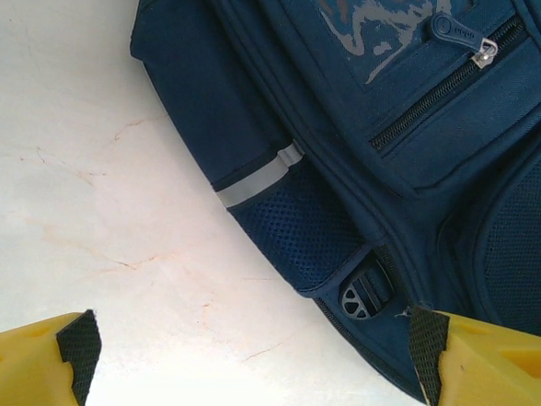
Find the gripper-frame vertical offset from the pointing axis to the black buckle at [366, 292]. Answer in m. 0.072 m down.
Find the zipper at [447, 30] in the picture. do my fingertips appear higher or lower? Lower.
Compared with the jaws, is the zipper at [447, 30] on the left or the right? Right.
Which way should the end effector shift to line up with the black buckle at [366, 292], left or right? Right.
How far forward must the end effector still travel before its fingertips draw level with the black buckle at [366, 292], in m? 0.099 m.
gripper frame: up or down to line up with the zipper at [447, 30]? Up.
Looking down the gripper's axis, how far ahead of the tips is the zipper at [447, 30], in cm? 12.2 cm.
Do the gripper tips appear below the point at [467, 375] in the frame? No.
